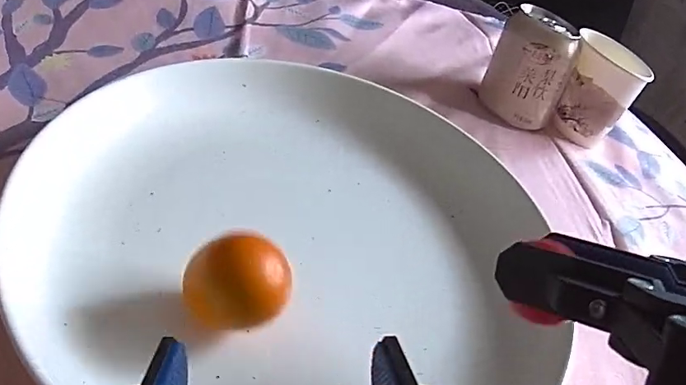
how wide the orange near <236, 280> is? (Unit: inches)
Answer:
1.5
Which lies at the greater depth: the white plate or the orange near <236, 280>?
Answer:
white plate
